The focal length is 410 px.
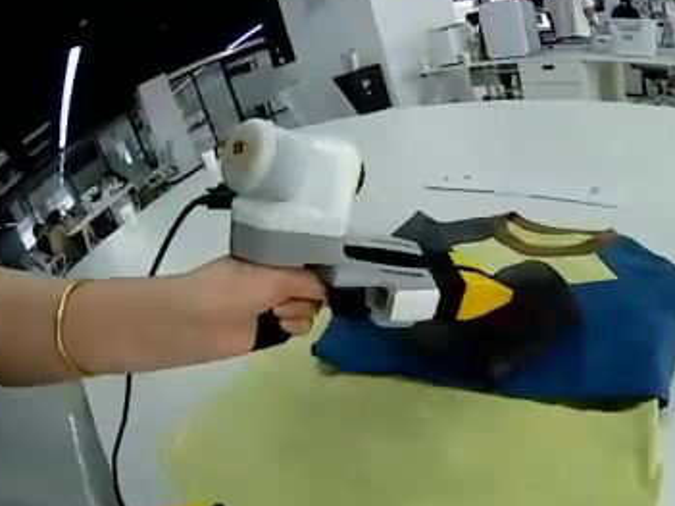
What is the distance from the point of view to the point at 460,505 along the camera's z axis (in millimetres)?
191

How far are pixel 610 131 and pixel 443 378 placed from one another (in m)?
0.638

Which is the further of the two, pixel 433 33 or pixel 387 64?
pixel 387 64

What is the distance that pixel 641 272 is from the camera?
286 mm

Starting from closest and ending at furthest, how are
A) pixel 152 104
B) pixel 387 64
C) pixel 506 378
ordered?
pixel 506 378 < pixel 387 64 < pixel 152 104

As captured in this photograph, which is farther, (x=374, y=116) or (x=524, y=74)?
(x=524, y=74)

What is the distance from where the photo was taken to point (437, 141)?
84.0cm

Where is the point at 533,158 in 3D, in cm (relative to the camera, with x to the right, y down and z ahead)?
(30.6, -16.4, 59.4)

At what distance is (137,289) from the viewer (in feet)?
0.657

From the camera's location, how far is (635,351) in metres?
0.215

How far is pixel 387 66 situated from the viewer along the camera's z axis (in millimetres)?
2710

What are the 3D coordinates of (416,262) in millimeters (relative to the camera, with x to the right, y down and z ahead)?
(51, 6, 258)

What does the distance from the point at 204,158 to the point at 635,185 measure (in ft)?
5.696

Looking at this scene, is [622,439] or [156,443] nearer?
[622,439]

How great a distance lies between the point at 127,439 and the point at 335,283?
336 millimetres

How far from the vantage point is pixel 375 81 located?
8.925 ft

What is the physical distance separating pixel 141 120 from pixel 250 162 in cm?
654.6

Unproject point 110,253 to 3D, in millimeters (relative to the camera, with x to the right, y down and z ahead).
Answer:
(-808, -38, 1274)

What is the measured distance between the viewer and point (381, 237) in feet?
0.910

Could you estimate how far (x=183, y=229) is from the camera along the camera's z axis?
1.011m

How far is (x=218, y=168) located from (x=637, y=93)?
409.0cm

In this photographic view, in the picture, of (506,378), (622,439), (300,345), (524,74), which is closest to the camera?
(622,439)

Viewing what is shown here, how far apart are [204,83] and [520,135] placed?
20.843ft
